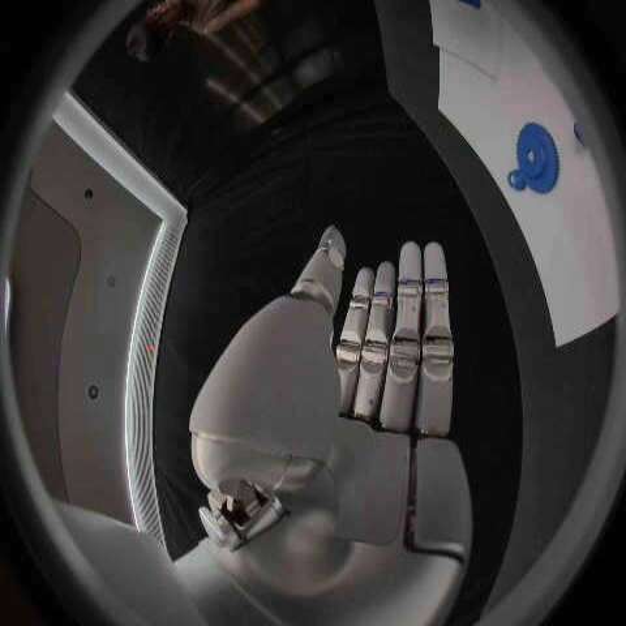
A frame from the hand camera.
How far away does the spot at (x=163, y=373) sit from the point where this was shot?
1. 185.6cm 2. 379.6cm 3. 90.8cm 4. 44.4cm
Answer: 3.
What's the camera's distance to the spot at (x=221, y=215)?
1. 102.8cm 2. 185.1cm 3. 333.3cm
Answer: 1.
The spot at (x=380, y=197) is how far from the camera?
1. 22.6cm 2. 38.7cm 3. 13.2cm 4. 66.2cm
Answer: 4.
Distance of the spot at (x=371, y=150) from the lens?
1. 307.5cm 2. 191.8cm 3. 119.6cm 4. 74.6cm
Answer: 4.
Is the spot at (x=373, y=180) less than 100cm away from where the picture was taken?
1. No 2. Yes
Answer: 2.
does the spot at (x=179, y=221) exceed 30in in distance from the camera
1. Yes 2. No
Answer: 1.
